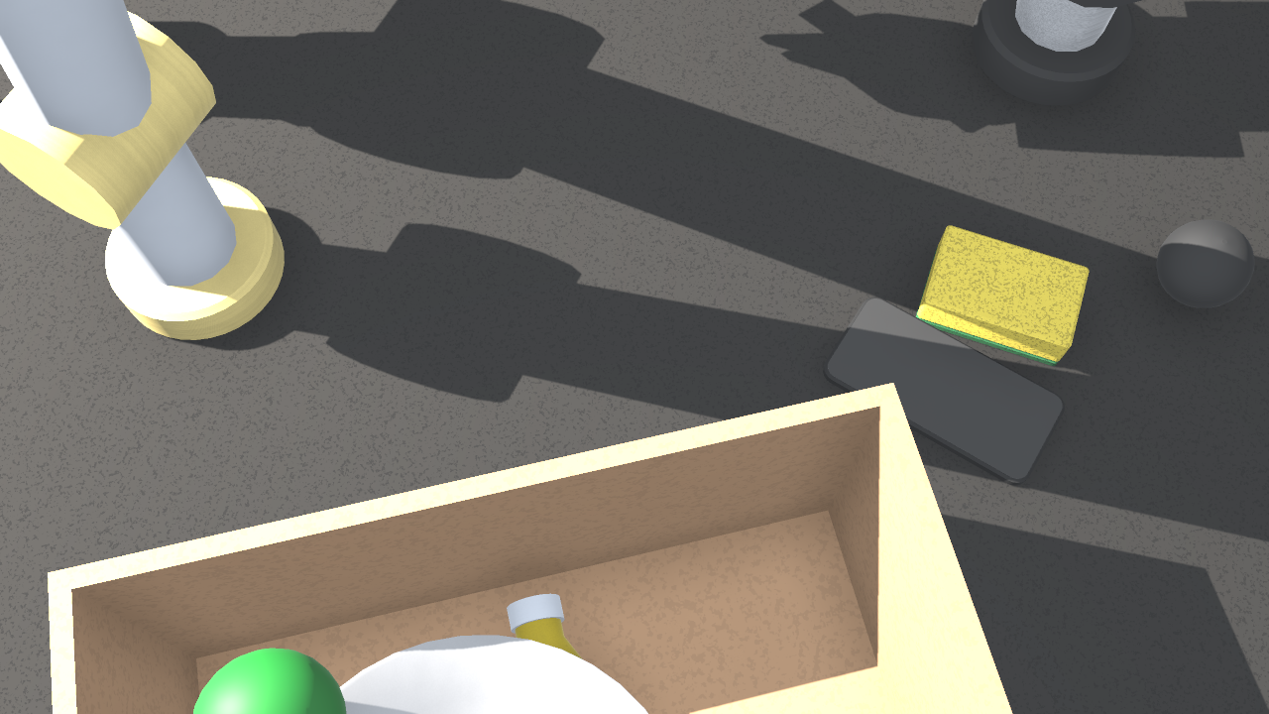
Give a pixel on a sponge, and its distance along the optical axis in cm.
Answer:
[1003,296], 75.0 cm

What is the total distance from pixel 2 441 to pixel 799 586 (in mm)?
500

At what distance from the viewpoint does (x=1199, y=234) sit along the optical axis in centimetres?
74.4

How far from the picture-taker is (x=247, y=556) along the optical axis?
21.59 inches

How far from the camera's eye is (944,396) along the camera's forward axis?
746 mm

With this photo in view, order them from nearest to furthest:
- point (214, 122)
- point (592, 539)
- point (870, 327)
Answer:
point (592, 539) < point (870, 327) < point (214, 122)

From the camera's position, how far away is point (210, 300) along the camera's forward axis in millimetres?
744

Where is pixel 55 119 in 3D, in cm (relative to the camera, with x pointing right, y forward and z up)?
(-28.4, 58.2, 11.6)

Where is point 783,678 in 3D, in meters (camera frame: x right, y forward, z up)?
(0.085, 0.679, -0.184)

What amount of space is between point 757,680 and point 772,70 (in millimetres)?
433

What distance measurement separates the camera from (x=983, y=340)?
76.6 centimetres

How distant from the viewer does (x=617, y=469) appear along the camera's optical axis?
561 mm

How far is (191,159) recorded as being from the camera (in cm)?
68.9

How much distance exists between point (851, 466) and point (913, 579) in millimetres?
87

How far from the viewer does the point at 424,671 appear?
0.597m

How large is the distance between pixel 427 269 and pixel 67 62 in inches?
11.42

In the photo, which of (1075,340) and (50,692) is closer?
(50,692)

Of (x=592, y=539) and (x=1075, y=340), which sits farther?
(x=1075, y=340)
